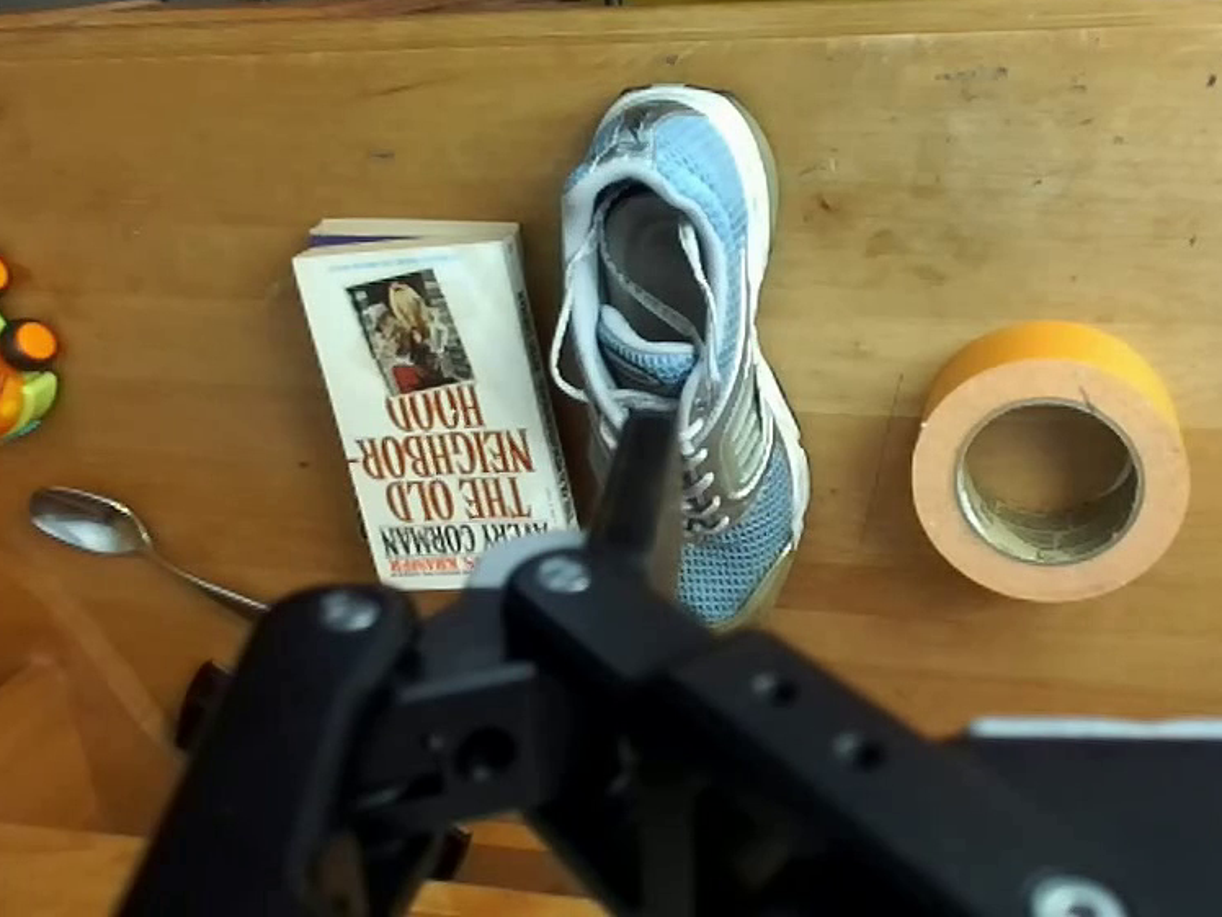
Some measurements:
The real width of the yellow tape roll is roughly 11.4 centimeters.
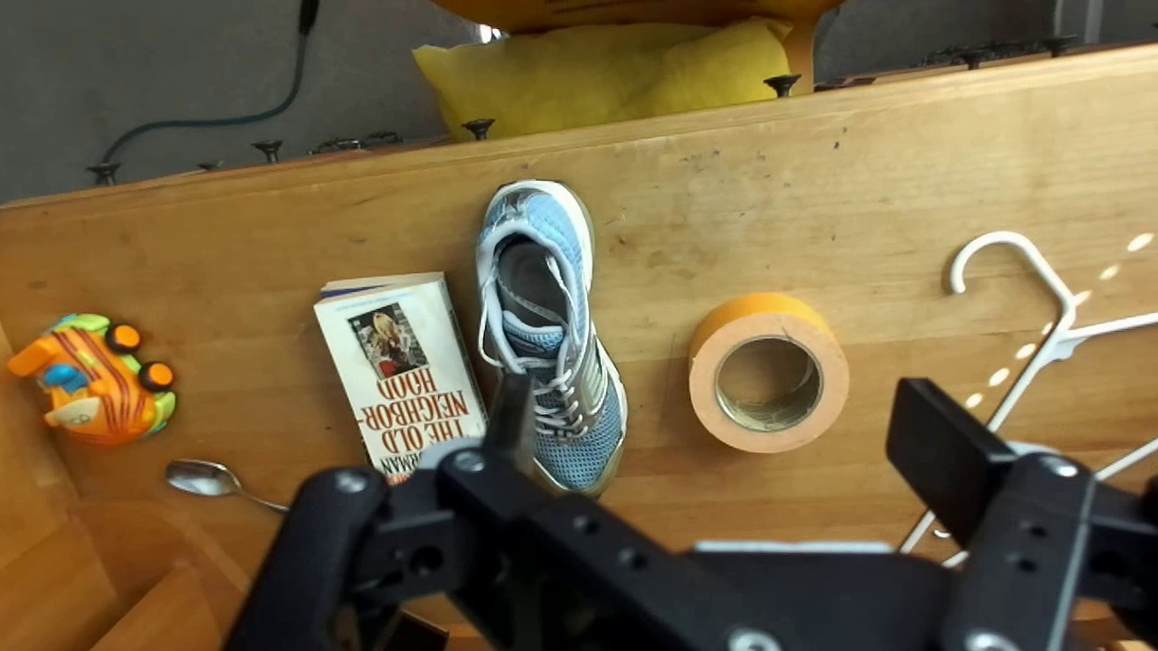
The real width of the orange tape roll is roughly 11.6 centimeters.
